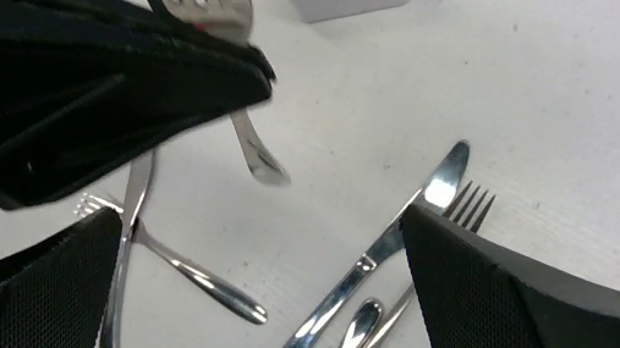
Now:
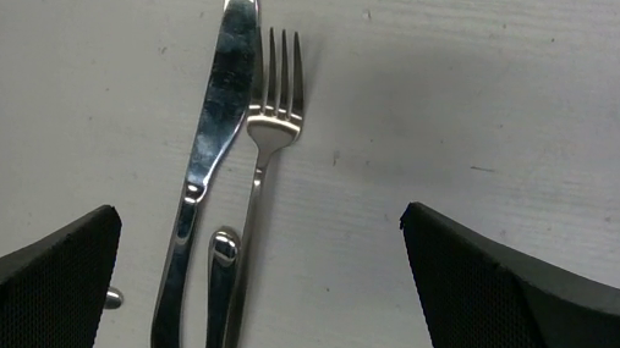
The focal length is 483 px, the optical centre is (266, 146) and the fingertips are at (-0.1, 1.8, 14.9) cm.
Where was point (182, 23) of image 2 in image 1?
[409, 157]
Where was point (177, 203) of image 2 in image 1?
[351, 266]
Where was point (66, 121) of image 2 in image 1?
[291, 180]
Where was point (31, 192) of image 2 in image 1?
[235, 214]
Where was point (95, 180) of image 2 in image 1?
[293, 227]
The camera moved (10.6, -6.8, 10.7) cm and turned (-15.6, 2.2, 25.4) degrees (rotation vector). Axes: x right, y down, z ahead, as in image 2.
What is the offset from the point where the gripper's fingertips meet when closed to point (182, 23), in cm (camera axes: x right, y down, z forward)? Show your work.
In image 1: (409, 157)
Lens distortion: small
Without the rotation = (409, 157) rotated by (15.6, -2.2, -25.4) degrees = (357, -34)
Parallax in x = 357 - 182 = 175 px
Pixels from centre = 357 - 266 = 91 px
Depth = (focal length * move right - pixels from centre * move ahead) / parallax = (483 * 10.6 - 91 * 10.7) / 175 = (5119.8 - 973.7) / 175 = 4146.1 / 175 = 23.7 cm
Right of the camera = (x - centre x) * depth / focal length = (182 - 266) * 23.7 / 483 = -4.1 cm
Down from the camera = (y - centre y) * depth / focal length = (23 - 146) * 23.7 / 483 = -6.0 cm
Offset = (right, down, depth) - fingertips = (-4.1, -6.0, 23.7) - (-0.1, 1.8, 14.9) = (-4.0, -7.8, 8.8) cm
If I closed now, would that point be between the fingertips? no
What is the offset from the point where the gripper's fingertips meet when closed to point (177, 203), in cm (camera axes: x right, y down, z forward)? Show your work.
In image 1: (351, 266)
Lens distortion: small
Without the rotation = (351, 266) rotated by (15.6, -2.2, -25.4) degrees = (345, 93)
Parallax in x = 345 - 177 = 168 px
Pixels from centre = 345 - 266 = 79 px
Depth = (focal length * move right - pixels from centre * move ahead) / parallax = (483 * 10.6 - 79 * 10.7) / 168 = (5119.8 - 845.3) / 168 = 4274.5 / 168 = 25.4 cm
Right of the camera = (x - centre x) * depth / focal length = (177 - 266) * 25.4 / 483 = -4.7 cm
Down from the camera = (y - centre y) * depth / focal length = (203 - 146) * 25.4 / 483 = 3.0 cm
Offset = (right, down, depth) - fingertips = (-4.7, 3.0, 25.4) - (-0.1, 1.8, 14.9) = (-4.6, 1.2, 10.5) cm
If I closed now, would that point be between the fingertips? no
